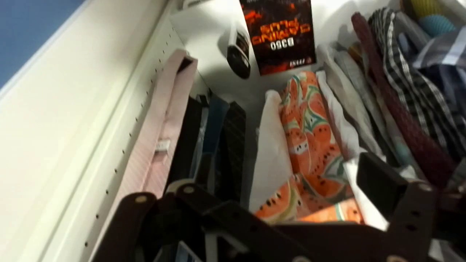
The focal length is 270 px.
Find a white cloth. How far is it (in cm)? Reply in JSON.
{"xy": [272, 168], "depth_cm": 41.4}
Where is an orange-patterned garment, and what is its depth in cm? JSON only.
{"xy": [306, 199], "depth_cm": 30.4}
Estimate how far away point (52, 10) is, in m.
0.344
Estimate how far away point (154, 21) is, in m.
0.567
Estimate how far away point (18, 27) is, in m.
0.299
